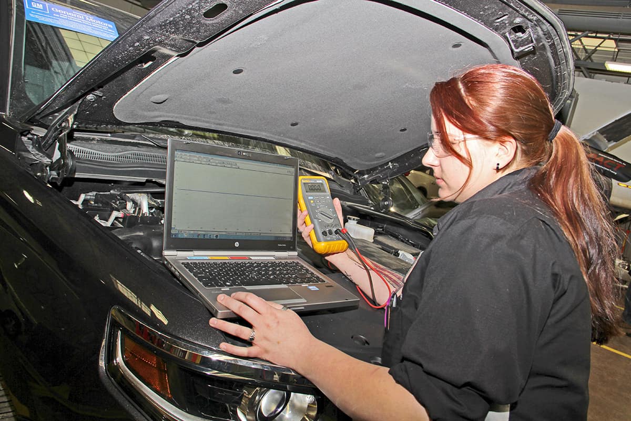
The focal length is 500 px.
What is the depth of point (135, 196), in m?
1.163
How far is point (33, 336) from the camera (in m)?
0.898
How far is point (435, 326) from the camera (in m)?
0.631
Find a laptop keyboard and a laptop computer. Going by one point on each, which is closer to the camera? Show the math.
Laptop keyboard: pixel (250, 273), depth ≈ 93.6 cm
Laptop computer: pixel (238, 228), depth ≈ 103.9 cm
Comparison: 93.6 < 103.9
Closer: laptop keyboard
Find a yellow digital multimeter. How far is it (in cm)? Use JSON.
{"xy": [319, 214], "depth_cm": 112.9}
